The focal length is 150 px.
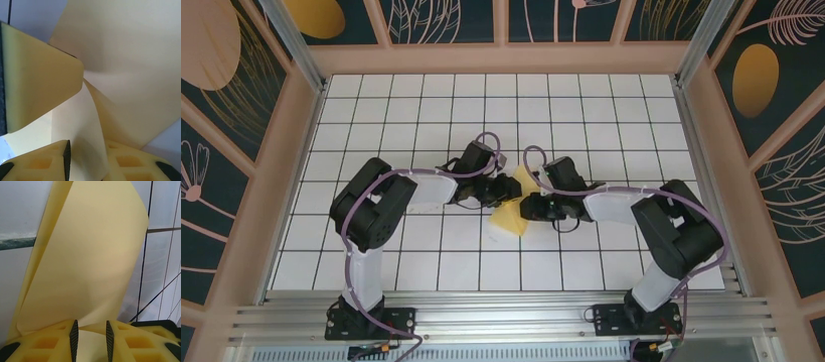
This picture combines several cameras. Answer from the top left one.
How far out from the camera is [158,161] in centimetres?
6.4

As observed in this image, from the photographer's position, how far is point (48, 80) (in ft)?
0.186

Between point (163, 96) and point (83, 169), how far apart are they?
0.194 feet

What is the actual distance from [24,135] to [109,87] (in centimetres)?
9.8

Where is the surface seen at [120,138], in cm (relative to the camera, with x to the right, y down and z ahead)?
(1.8, 2.8, 8.8)

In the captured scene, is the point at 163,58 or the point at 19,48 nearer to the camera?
the point at 19,48

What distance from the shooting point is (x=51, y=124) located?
0.379ft

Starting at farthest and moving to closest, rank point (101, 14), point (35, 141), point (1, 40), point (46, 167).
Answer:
1. point (35, 141)
2. point (101, 14)
3. point (46, 167)
4. point (1, 40)

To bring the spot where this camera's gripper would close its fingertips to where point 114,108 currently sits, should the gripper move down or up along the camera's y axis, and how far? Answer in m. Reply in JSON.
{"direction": "up", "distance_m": 0.025}

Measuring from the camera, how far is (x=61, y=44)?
0.106 metres

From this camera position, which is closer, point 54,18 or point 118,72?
point 118,72

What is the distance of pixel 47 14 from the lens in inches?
4.34

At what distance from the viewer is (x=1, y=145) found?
16.1 cm

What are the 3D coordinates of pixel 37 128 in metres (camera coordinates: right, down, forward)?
(-0.046, 0.033, 0.126)

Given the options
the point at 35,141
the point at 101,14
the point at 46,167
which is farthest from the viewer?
the point at 35,141

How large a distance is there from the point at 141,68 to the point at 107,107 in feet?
0.097

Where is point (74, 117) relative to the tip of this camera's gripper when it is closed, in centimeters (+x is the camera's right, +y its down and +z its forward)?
(-0.6, -1.8, 0.3)

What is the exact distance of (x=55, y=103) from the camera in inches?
2.45

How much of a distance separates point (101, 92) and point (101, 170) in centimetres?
4.3

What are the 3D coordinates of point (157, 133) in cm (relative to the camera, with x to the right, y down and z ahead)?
(3.4, 2.2, 7.8)

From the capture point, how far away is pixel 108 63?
89 millimetres

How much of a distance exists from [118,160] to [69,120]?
42 mm

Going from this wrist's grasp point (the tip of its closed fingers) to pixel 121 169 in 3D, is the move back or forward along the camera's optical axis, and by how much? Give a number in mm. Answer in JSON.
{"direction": "back", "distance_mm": 33}

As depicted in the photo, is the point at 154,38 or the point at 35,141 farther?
the point at 35,141

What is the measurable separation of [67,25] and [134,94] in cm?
6.4

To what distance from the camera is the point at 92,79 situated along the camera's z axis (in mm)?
95

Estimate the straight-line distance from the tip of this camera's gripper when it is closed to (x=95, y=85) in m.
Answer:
0.039
